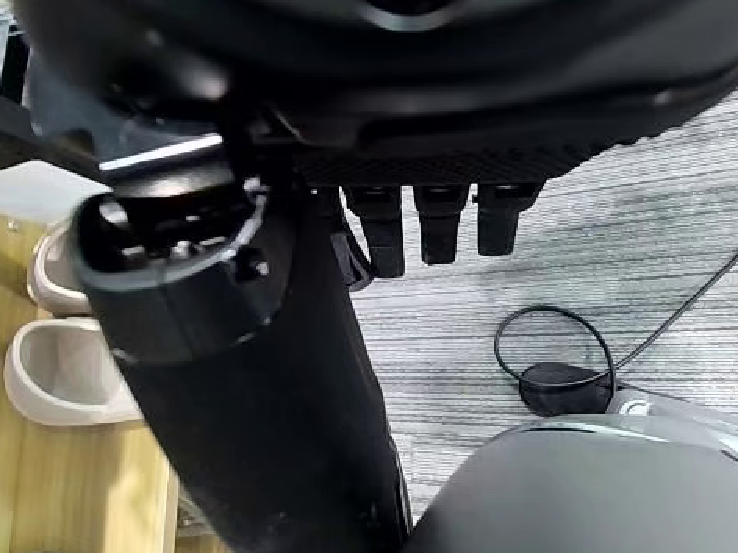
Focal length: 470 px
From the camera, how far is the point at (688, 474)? 2.5 in
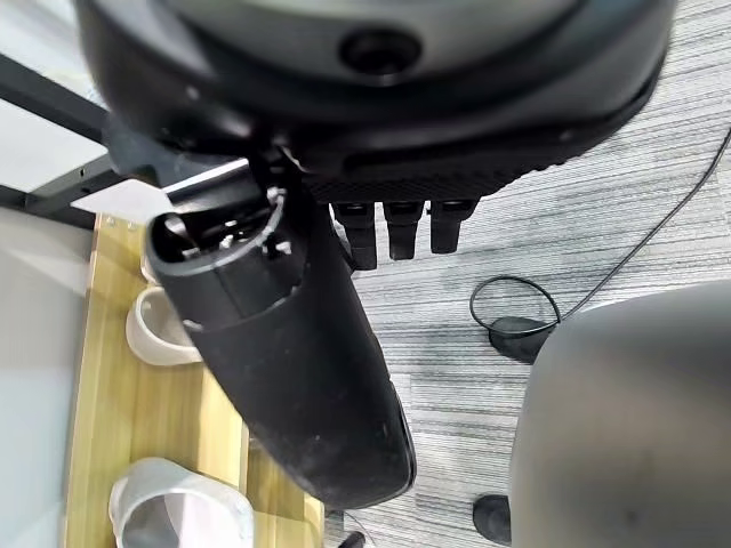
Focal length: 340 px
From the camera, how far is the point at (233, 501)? 14.8 in
